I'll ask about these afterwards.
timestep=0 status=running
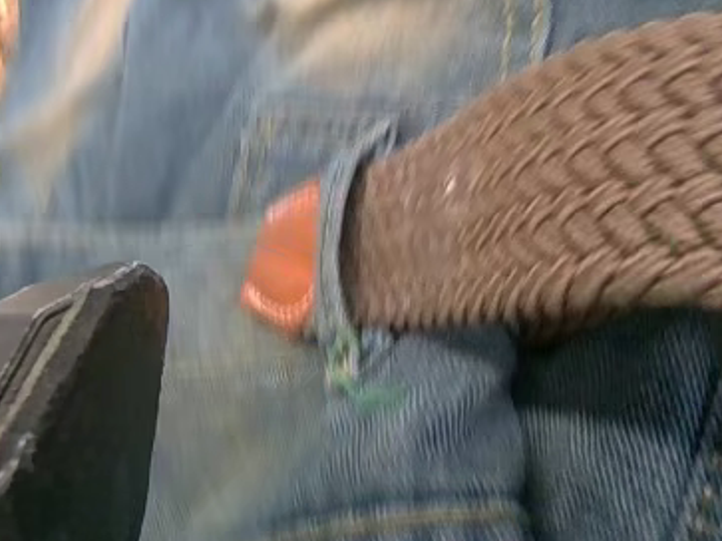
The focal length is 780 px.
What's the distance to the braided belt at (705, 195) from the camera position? approx. 73 millimetres
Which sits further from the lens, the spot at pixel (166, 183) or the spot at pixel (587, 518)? the spot at pixel (166, 183)
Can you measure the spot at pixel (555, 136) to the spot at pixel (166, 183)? approx. 188 millimetres
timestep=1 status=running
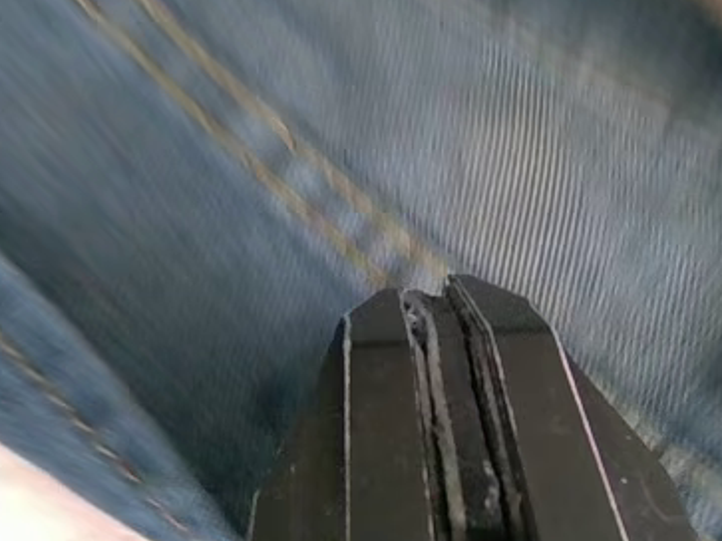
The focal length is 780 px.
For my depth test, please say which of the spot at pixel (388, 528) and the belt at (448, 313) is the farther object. the belt at (448, 313)
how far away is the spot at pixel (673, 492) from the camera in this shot approx. 62 millimetres
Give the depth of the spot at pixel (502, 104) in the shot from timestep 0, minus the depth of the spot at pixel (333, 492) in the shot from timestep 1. 42 millimetres
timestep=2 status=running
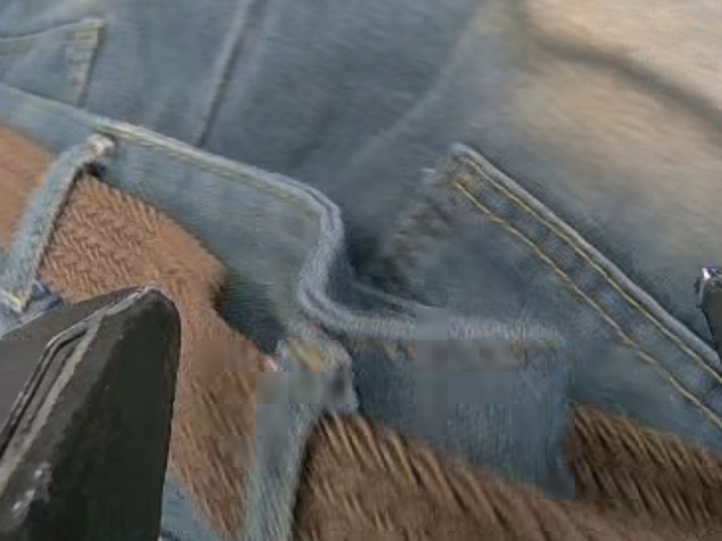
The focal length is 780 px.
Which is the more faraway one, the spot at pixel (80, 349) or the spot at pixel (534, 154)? the spot at pixel (534, 154)
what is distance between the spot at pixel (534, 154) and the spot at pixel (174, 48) approx. 137 millimetres
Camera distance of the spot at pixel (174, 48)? approx. 245 millimetres
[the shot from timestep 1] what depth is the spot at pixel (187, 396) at approx. 97 millimetres
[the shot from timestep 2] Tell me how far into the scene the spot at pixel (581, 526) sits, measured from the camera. approx. 91 millimetres
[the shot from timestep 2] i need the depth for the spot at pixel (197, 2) approx. 245 millimetres
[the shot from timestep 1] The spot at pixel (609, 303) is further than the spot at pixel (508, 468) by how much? approx. 39 millimetres
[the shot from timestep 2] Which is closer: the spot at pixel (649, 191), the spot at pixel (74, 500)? the spot at pixel (74, 500)
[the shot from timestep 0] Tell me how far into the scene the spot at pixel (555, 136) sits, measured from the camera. approx. 90 millimetres
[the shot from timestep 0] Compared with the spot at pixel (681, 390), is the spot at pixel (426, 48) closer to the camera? no
